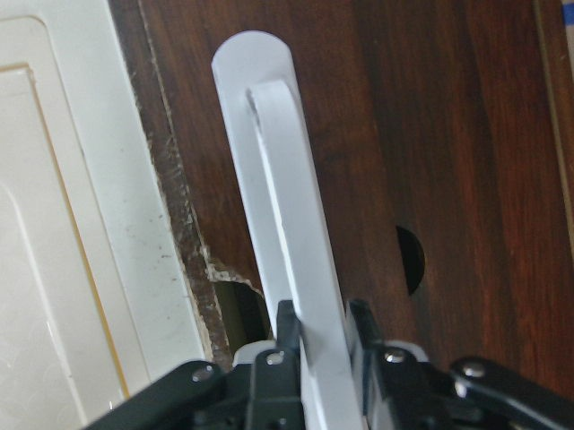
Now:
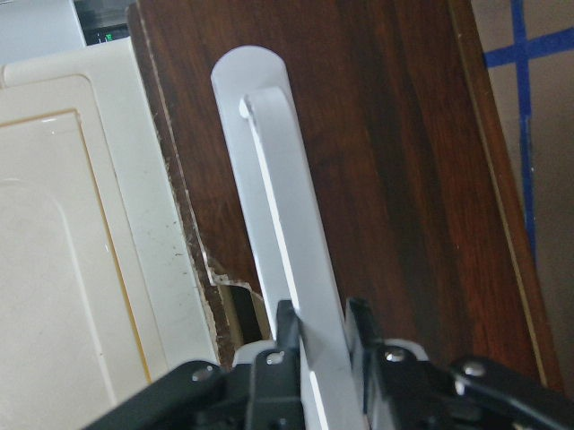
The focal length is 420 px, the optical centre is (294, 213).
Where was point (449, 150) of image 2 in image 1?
[511, 131]
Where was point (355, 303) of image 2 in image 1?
on the gripper
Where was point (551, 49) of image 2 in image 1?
out of view
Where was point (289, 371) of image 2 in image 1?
on the gripper
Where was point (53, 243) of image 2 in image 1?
[4, 240]
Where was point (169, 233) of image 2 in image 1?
[153, 229]
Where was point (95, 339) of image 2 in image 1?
[63, 359]
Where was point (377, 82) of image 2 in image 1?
[425, 39]
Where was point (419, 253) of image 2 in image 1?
[464, 259]
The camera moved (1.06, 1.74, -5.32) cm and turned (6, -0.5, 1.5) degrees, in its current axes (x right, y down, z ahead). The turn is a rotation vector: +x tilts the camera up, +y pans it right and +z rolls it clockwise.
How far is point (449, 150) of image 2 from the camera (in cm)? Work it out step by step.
Match in image 1: (511, 131)
Lens distortion: small
Corrected for the turn = (511, 131) rotated by (-6, 0.5, -1.5) degrees = (511, 170)
Shift in x = 511 - 449 = 62 px
Pixels from centre = 511 - 294 = 217 px
Depth = (focal length * move right - pixels from centre * move ahead) / shift = (420 * 1.06 - 217 * (-5.32)) / 62 = (445.2 - (-1154.44)) / 62 = 1599.64 / 62 = 25.8 cm
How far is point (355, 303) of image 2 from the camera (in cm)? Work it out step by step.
Match in image 1: it moves with the camera, so can't triangulate
Depth ≈ 14.6 cm
